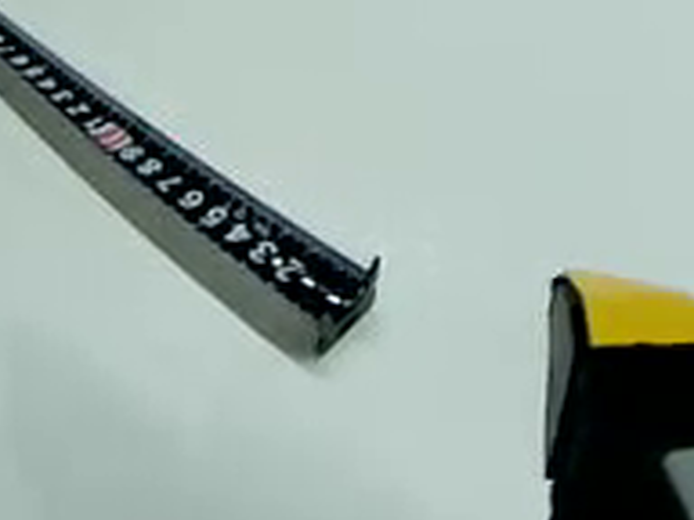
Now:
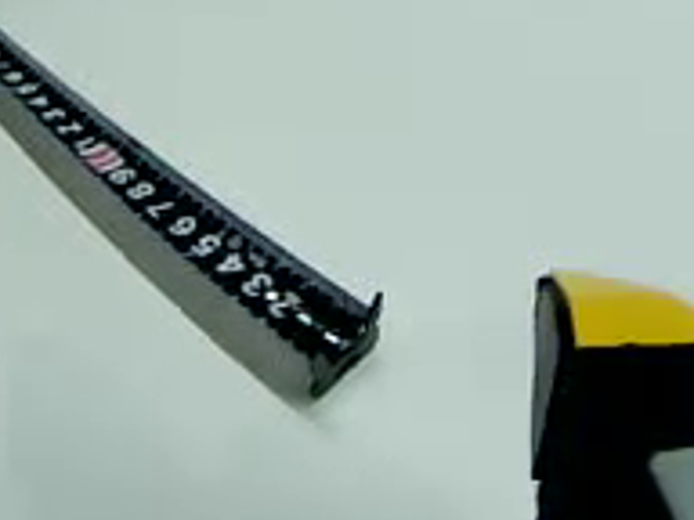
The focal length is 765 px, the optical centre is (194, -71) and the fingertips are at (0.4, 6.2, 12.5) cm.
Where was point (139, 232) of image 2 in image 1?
[150, 206]
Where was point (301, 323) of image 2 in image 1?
[306, 286]
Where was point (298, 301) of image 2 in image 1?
[301, 266]
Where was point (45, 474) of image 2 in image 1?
[47, 449]
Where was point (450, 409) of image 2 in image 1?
[443, 366]
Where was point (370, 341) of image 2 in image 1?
[368, 301]
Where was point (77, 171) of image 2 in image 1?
[88, 149]
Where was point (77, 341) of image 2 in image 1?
[93, 310]
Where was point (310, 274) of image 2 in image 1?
[312, 241]
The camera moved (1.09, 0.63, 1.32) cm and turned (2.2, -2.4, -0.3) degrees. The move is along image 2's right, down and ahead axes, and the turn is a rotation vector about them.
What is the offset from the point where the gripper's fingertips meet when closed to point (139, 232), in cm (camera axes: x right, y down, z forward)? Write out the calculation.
In image 1: (150, 206)
Lens distortion: significant, but it mostly cancels in the depth
Without the rotation = (150, 206) rotated by (-2.2, 2.4, 0.3) degrees = (180, 239)
Disparity in x = 180 - 139 = 41 px
Pixels from centre = 180 - 194 = -14 px
Depth = (focal length × move right - pixels from centre × move ahead) / disparity = (765 × 1.09 - (-14) × 1.32) / 41 = (833.85 - (-18.48)) / 41 = 852.33 / 41 = 20.8 cm
Right of the camera ≈ -1.6 cm
Down from the camera ≈ 8.8 cm
Offset = (right, down, depth) - fingertips = (-1.6, 8.8, 20.8) - (0.4, 6.2, 12.5) = (-2.0, 2.6, 8.3) cm
Between the fingers? no
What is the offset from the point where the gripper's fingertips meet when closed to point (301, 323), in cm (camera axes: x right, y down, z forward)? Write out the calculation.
In image 1: (306, 286)
Lens distortion: significant, but it mostly cancels in the depth
Without the rotation = (306, 286) rotated by (-2.2, 2.4, 0.3) degrees = (339, 326)
Disparity in x = 339 - 301 = 38 px
Pixels from centre = 339 - 194 = 145 px
Depth = (focal length × move right - pixels from centre × move ahead) / disparity = (765 × 1.09 - 145 × 1.32) / 38 = (833.85 - 191.4) / 38 = 642.45 / 38 = 16.9 cm
Right of the camera ≈ 2.6 cm
Down from the camera ≈ 9.7 cm
Offset = (right, down, depth) - fingertips = (2.6, 9.7, 16.9) - (0.4, 6.2, 12.5) = (2.2, 3.5, 4.4) cm
Between the fingers? no
